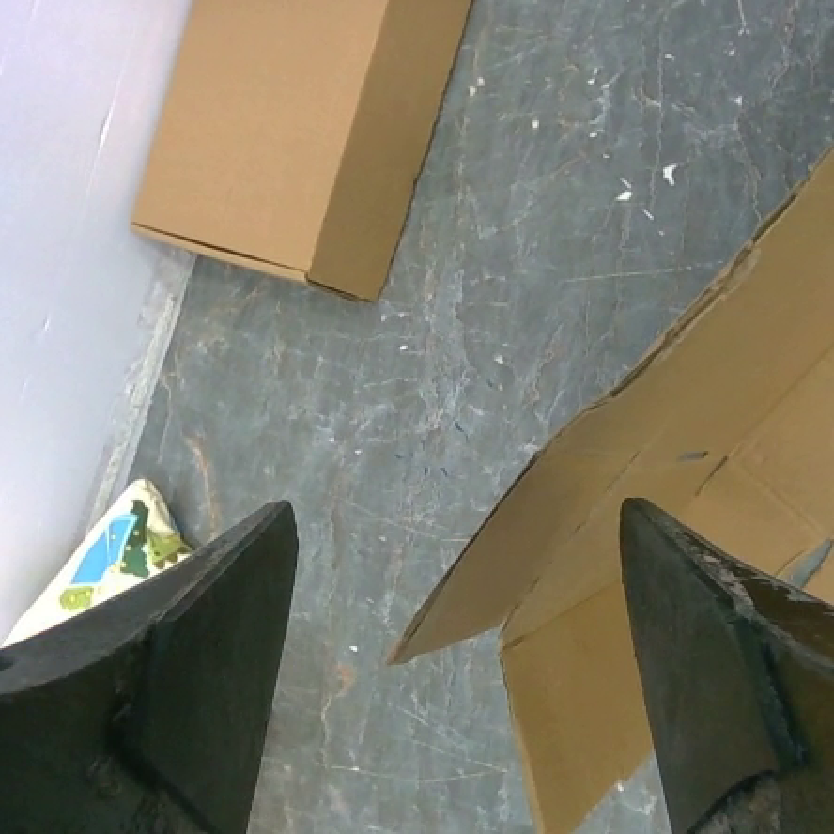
The along-axis distance from the fingertips to the neat carton at [310, 74] works out to 354 mm.
With respect to the fingers, the neat carton at [310, 74] is located on the left.
